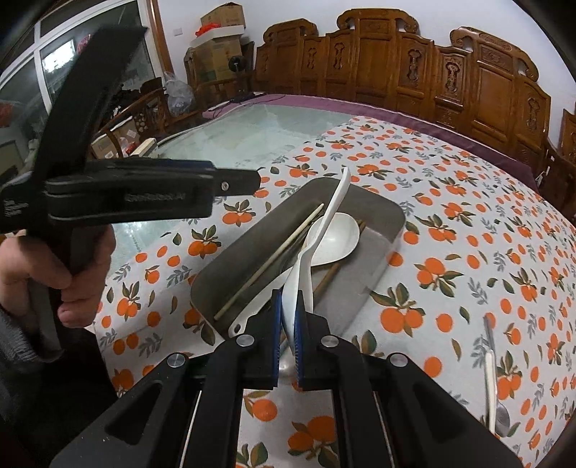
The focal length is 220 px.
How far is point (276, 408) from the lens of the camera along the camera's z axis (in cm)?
15.0

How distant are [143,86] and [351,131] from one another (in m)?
1.059

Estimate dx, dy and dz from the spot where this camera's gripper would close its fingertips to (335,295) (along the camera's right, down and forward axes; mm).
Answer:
(48, 16, 85)

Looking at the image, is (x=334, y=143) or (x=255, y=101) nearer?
(x=334, y=143)

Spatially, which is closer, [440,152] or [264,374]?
[264,374]

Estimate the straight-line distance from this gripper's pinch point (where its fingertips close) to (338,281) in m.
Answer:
0.109

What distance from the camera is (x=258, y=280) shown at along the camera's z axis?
24.0cm

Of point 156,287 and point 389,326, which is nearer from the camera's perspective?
point 389,326

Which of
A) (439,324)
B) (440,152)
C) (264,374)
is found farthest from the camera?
(440,152)

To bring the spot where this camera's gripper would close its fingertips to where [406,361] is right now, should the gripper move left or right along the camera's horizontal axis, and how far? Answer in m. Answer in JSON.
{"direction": "right", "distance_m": 0.039}

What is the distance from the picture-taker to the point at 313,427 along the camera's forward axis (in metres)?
0.134

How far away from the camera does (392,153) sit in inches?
15.65

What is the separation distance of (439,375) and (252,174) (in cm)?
23.8

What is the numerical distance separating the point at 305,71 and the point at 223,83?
0.656 meters

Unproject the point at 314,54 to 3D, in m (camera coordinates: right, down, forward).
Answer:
(0.185, -1.268, 1.087)

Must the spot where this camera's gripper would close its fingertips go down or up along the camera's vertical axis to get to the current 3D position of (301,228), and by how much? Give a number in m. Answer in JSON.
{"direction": "up", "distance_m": 0.054}

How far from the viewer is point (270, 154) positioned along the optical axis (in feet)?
1.474

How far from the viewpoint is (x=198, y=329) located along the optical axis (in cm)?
20.6

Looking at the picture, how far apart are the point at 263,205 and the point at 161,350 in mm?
240

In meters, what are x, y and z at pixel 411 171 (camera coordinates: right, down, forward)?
(0.228, -0.131, 0.346)

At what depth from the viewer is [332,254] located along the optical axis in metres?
0.223

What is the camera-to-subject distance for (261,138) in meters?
0.525

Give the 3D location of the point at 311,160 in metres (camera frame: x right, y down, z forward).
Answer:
(0.048, -0.158, 0.402)

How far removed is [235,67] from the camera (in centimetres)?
126.3

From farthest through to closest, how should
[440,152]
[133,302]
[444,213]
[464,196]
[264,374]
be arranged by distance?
[440,152] > [464,196] > [444,213] > [133,302] > [264,374]

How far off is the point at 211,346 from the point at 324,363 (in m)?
0.163

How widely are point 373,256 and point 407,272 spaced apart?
1.74 inches
